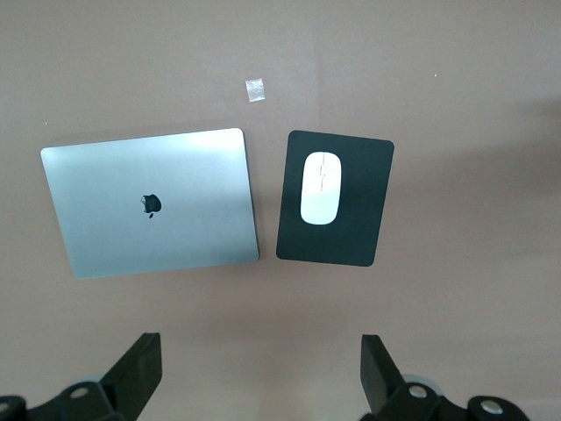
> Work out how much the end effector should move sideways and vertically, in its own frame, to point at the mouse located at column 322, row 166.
Right: 6.9 centimeters; up: 10.4 centimeters
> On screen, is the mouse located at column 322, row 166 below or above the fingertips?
Above
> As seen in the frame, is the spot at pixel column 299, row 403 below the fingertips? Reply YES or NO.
YES
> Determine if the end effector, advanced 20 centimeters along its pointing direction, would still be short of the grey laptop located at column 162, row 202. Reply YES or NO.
YES
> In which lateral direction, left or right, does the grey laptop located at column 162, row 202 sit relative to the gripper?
Left
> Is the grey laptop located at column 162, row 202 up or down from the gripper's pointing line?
Up
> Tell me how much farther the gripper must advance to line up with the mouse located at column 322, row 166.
37.0 centimeters
